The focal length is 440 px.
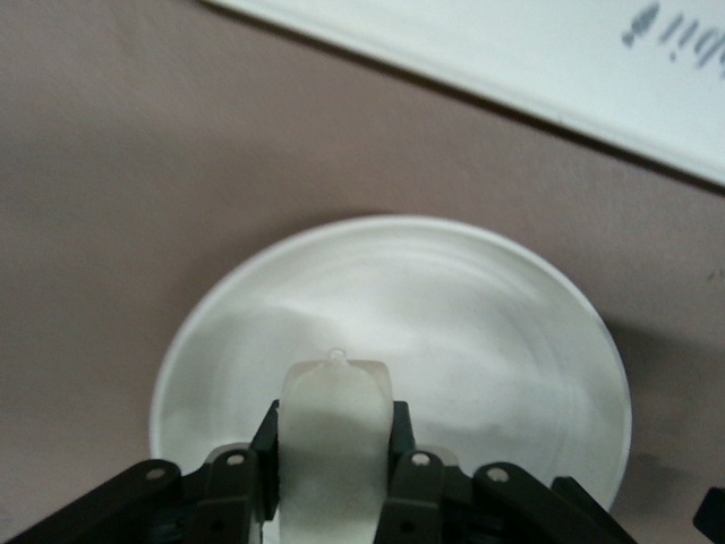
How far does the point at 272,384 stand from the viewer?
17.5cm

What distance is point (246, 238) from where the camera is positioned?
180mm

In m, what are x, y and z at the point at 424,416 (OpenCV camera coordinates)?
(0.026, 0.063, 0.197)

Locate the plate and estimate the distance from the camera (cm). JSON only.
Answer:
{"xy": [532, 341], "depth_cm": 18.7}

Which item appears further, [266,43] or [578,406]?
[578,406]

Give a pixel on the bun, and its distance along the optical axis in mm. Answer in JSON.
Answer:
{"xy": [337, 435], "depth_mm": 122}

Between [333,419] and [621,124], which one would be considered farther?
[621,124]

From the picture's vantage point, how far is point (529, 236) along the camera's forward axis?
0.601ft

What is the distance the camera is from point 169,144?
6.70 inches

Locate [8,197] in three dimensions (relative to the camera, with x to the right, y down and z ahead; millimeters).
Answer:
(-142, -32, 173)

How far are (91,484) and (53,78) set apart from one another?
0.180 m

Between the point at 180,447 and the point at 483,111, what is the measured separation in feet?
0.579

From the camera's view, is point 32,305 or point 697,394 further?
point 697,394

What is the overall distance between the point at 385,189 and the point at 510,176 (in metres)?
0.051

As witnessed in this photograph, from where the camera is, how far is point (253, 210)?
0.582ft

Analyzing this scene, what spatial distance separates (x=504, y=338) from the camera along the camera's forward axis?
18.8 cm

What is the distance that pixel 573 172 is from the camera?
177 millimetres

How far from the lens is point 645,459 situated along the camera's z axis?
0.700 feet

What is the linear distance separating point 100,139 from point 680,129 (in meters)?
0.228
